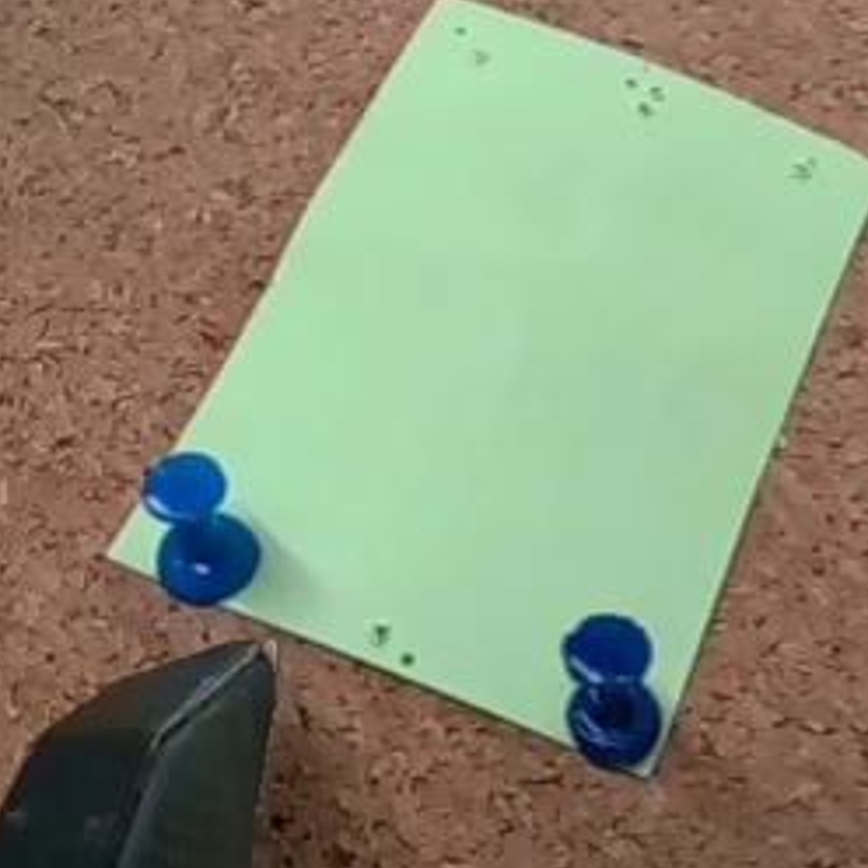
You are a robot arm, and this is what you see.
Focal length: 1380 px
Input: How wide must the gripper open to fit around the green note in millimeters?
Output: About 50 mm
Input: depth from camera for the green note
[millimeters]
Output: About 127 mm
